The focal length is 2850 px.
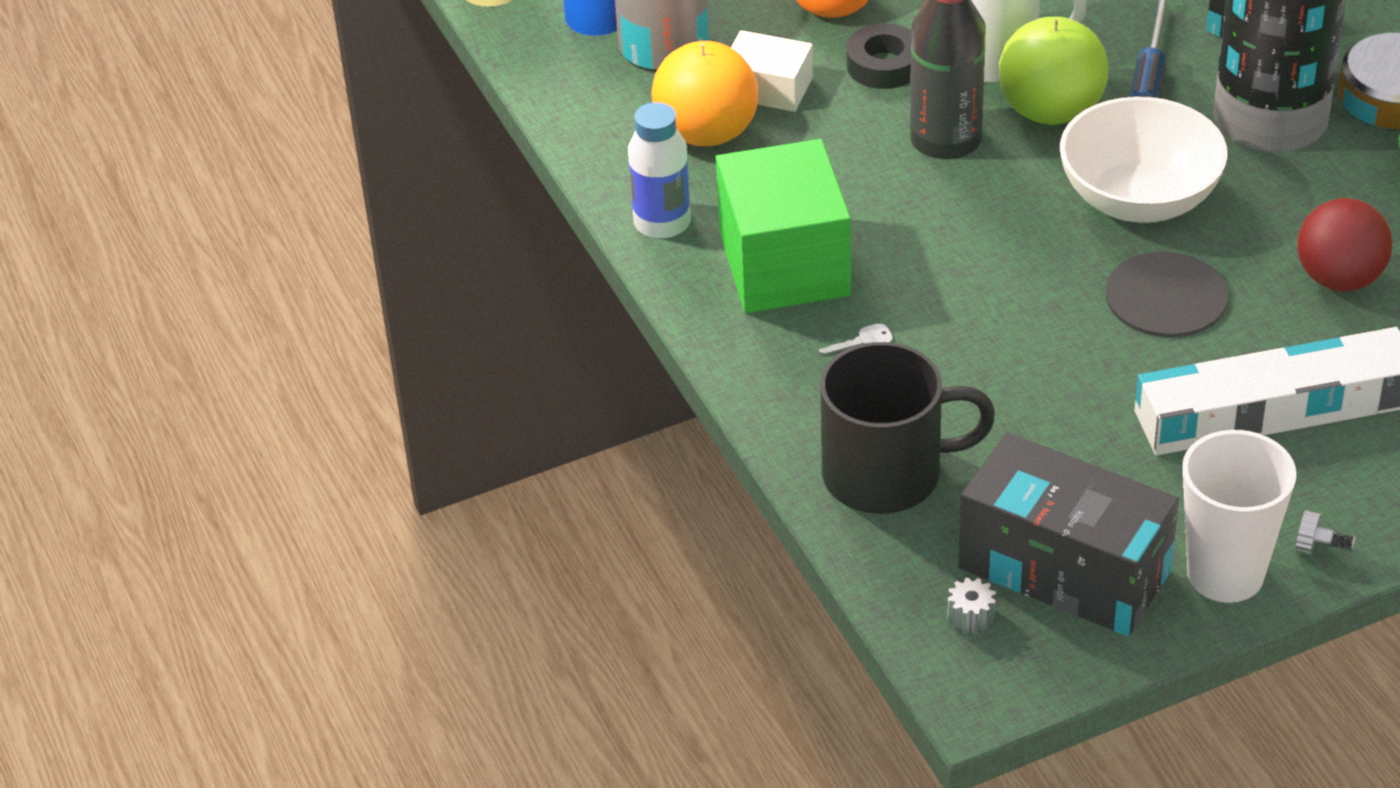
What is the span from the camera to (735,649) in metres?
3.016

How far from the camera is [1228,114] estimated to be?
7.141ft

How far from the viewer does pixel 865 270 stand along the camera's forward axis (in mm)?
2099

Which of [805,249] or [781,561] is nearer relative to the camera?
[805,249]

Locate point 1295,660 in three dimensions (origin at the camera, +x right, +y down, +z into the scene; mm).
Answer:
(621, 278, 2974)

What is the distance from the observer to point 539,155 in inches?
87.03

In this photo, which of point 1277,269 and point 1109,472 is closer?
point 1109,472

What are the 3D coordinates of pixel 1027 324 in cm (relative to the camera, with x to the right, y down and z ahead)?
(23.5, -5.0, 205.1)

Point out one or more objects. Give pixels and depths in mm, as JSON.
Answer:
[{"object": "mug", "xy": [889, 451], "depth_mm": 1883}, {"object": "bolt", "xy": [1320, 535], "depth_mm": 1870}]

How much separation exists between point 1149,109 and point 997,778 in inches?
37.05

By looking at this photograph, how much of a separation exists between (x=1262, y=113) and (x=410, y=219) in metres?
1.027

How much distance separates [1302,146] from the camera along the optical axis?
217.7cm

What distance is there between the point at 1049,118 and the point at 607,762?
3.311ft

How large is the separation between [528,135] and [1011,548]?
0.591 meters

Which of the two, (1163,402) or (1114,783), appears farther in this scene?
(1114,783)

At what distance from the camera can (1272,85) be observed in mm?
2132

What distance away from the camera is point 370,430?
10.732ft

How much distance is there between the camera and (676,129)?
2091 millimetres
